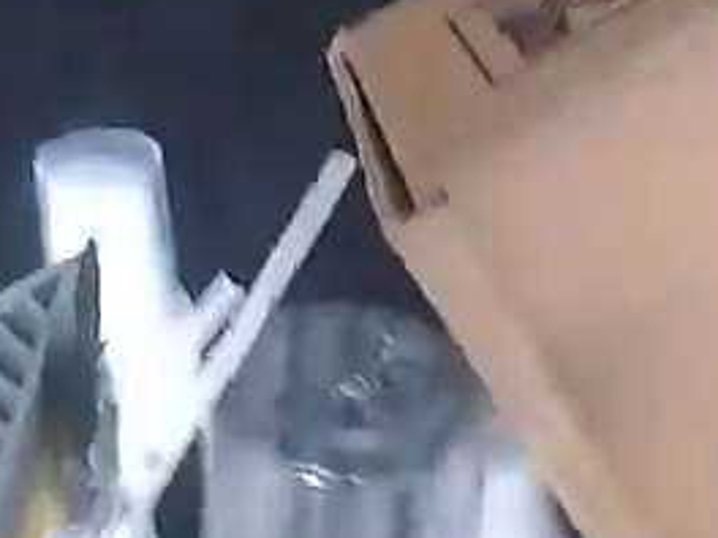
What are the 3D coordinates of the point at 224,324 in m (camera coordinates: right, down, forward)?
(-0.021, 0.009, 0.190)

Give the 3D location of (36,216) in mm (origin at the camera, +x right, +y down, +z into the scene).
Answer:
(-47, -8, 179)

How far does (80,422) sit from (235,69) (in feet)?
0.23

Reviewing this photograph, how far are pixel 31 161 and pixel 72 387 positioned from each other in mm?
66

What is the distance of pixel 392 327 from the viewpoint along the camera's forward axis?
193 mm

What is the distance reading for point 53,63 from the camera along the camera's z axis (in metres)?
0.17

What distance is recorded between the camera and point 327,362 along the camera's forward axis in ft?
0.64

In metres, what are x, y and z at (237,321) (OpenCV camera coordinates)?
(-0.019, 0.008, 0.190)

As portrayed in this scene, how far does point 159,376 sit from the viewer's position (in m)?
0.19

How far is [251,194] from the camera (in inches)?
7.17

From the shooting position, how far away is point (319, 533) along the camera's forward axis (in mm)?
207

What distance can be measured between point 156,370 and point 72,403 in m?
0.07

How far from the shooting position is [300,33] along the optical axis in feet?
0.56

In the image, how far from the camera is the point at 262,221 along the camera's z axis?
185 millimetres

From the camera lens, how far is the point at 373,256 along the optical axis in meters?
0.19
